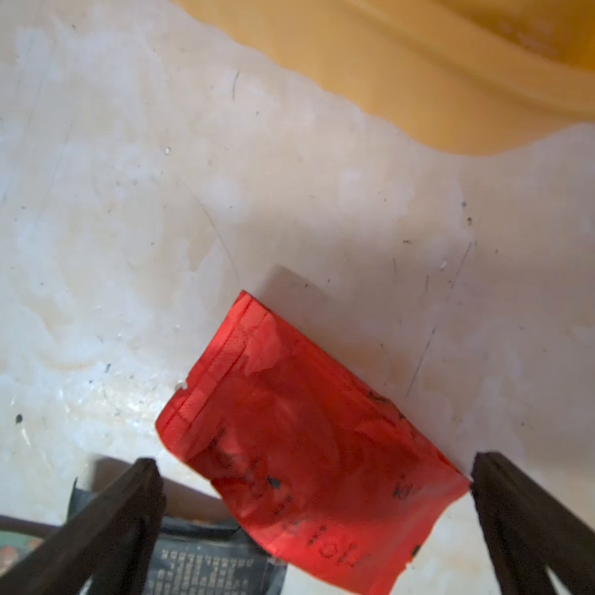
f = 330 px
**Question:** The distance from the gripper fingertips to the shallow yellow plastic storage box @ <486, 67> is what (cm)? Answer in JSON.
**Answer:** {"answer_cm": 9.9}

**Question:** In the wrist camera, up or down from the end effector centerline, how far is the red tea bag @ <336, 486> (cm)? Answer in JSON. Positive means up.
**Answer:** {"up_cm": -0.8}

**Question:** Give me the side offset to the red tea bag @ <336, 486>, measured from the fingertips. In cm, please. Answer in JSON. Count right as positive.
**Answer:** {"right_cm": 0.6}

